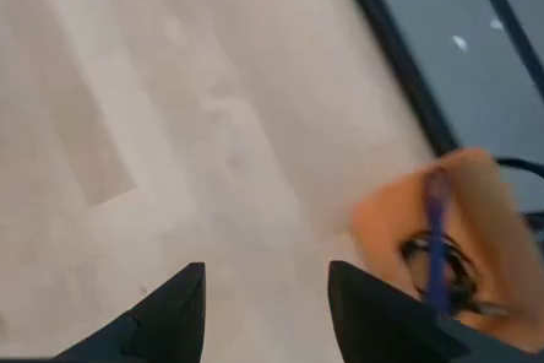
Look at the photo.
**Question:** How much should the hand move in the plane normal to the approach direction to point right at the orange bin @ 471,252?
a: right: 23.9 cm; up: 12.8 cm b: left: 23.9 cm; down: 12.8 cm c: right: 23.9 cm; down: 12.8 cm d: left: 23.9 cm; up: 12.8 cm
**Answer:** c

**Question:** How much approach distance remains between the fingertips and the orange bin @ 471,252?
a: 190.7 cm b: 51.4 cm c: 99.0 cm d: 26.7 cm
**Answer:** d

